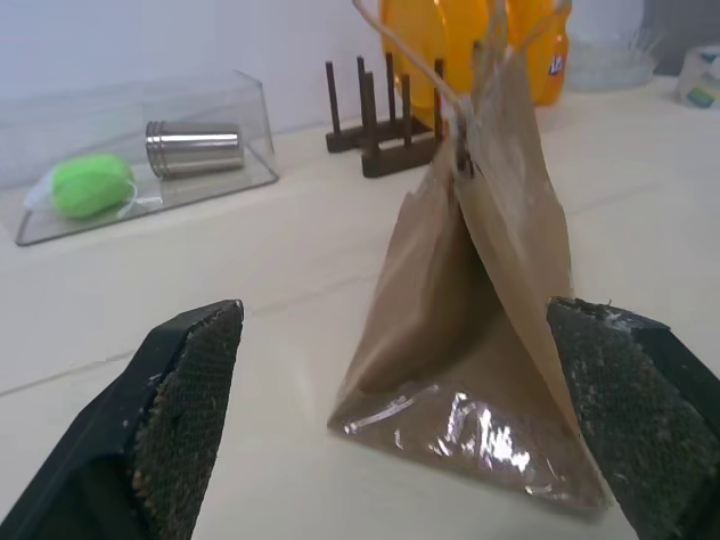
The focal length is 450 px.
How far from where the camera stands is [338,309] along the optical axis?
0.278 meters

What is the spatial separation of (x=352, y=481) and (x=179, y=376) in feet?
0.424

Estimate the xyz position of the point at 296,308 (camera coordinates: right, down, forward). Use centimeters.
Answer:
(-3.9, 2.4, 28.3)

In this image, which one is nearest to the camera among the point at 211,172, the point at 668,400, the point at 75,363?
the point at 668,400

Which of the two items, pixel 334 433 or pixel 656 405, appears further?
pixel 334 433

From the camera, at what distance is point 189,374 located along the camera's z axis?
7.4cm

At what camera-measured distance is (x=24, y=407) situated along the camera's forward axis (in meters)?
0.228

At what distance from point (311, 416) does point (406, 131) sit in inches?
13.17

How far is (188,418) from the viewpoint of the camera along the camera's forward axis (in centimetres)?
7.3

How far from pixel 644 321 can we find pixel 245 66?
22.79 inches

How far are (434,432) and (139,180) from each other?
0.434 m

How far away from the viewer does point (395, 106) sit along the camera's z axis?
0.559 meters

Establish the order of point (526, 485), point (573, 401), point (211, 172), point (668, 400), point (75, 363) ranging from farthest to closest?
point (211, 172), point (75, 363), point (526, 485), point (573, 401), point (668, 400)

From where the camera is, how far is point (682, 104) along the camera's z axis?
0.542m

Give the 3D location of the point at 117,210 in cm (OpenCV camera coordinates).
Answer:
(-23.6, -5.8, 43.9)

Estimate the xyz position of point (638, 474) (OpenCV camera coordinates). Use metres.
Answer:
(0.044, 0.033, 0.071)

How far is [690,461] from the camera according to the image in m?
0.060

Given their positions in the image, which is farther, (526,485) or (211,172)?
(211,172)

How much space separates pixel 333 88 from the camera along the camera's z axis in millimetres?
514

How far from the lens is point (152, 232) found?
39.6 cm

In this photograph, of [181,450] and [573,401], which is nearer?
[181,450]

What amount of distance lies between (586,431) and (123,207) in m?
0.460
